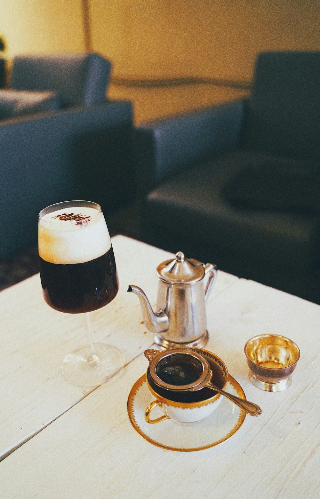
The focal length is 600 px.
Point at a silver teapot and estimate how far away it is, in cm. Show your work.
Location: (179, 303)
Edge pixels: (171, 347), (187, 258)
Apparent size = √((187 - 171)² + (347 - 258)²) = 90 px
Real size ≈ 11.9 cm
Distance = focal length · real size / apparent size = 600 · 11.9 / 90 = 79.3 cm
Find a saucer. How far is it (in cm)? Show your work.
Location: (186, 430)
Edge pixels: (129, 418), (242, 422)
Apparent size = √((242 - 129)² + (422 - 418)²) = 113 px
Real size ≈ 12.7 cm
Distance = focal length · real size / apparent size = 600 · 12.7 / 113 = 67.4 cm
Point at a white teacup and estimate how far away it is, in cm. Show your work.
Location: (185, 406)
Edge pixels: (150, 423), (227, 372)
Apparent size = √((227 - 150)² + (423 - 372)²) = 92 px
Real size ≈ 10.0 cm
Distance = focal length · real size / apparent size = 600 · 10.0 / 92 = 65.2 cm
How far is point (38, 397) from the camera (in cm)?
72.5
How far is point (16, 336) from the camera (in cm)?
83.1
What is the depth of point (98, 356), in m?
0.783
